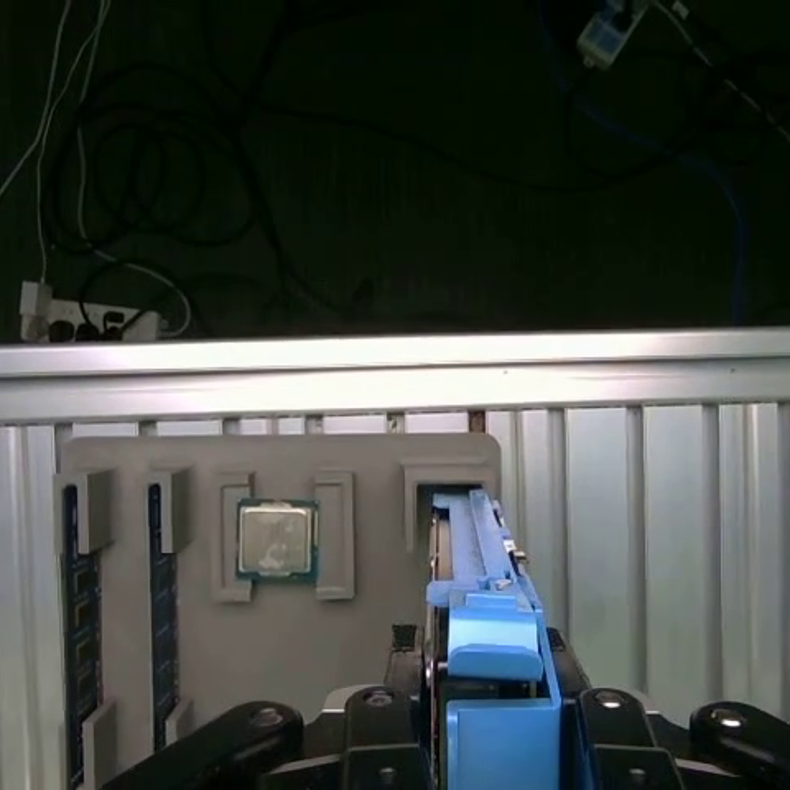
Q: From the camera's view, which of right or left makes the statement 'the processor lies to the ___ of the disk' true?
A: left
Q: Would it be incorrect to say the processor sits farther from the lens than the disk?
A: no
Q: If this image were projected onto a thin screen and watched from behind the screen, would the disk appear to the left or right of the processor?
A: left
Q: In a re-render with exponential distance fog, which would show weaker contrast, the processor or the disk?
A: the processor
